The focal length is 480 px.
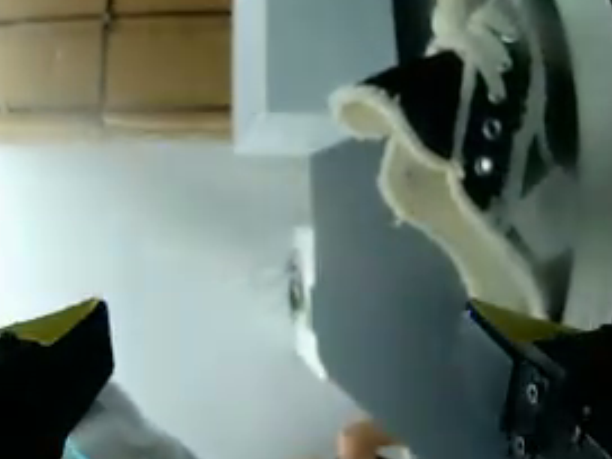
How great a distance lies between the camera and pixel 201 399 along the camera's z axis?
167.5 cm

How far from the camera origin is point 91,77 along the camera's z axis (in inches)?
56.21

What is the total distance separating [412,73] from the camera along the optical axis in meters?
0.203

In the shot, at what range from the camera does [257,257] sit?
5.541ft

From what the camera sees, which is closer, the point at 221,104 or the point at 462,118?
the point at 462,118

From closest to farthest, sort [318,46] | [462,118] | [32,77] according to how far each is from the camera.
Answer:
[462,118] → [318,46] → [32,77]

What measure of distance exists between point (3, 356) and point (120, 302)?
65.40 inches

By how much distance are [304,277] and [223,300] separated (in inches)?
12.84

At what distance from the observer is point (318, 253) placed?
32.59 inches

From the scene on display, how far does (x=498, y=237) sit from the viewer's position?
0.196 meters

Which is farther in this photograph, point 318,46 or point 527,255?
point 318,46

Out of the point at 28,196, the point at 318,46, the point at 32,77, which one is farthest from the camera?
the point at 28,196

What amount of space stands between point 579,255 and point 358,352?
1.527 ft

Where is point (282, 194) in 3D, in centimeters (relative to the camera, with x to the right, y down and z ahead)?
(-8.4, -12.4, 169.2)

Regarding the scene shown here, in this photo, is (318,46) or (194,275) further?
(194,275)

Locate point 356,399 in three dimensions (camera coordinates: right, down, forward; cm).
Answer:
(7.2, 24.4, 64.8)

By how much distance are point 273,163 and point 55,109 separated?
791 millimetres

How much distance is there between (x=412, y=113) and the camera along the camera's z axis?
19.0cm

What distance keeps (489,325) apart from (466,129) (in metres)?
0.115

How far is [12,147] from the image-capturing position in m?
1.490

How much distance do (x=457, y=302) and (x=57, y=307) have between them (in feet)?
5.129

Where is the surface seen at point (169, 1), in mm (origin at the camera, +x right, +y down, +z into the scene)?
(-474, -777, 1464)

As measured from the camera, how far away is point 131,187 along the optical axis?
5.225 ft
